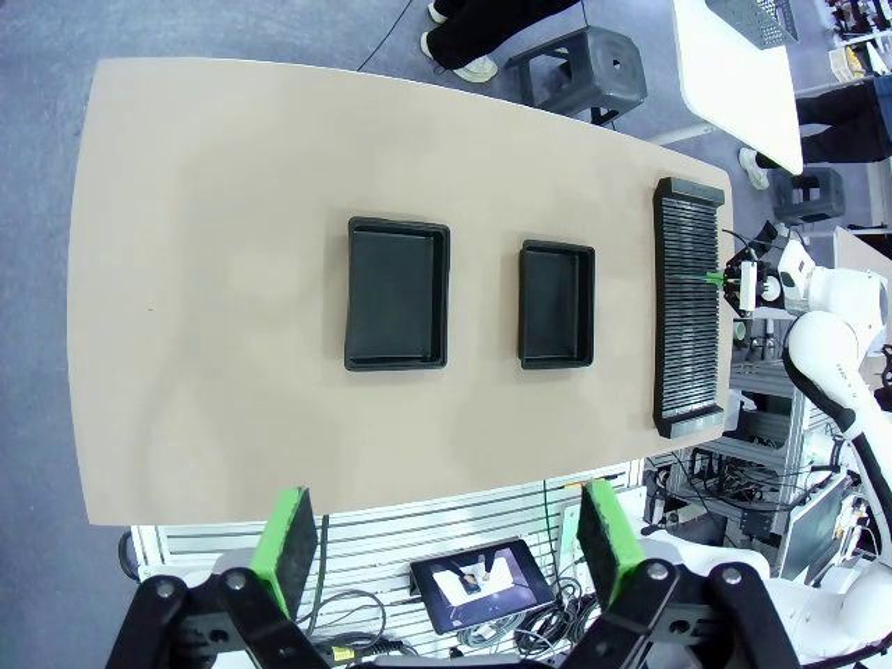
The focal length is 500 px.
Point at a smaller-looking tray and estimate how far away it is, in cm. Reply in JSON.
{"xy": [555, 340], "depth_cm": 77.4}
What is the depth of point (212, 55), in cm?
123.1
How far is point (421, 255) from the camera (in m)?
0.67
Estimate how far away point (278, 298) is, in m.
0.59
